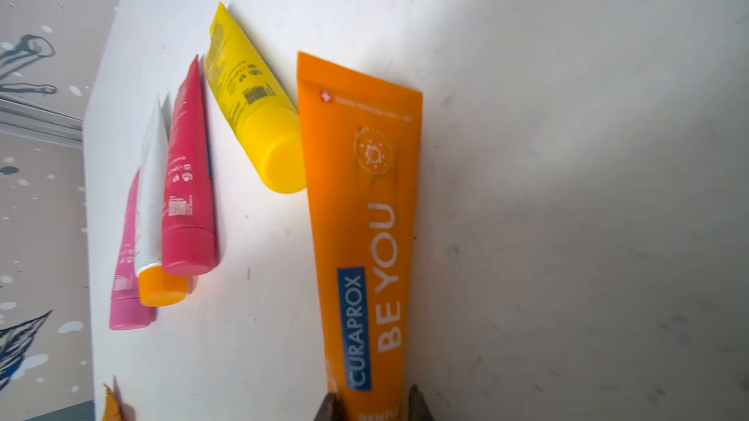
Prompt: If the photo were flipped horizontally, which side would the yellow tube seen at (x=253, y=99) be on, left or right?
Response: right

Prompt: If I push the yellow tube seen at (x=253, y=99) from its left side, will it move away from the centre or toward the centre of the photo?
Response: toward the centre

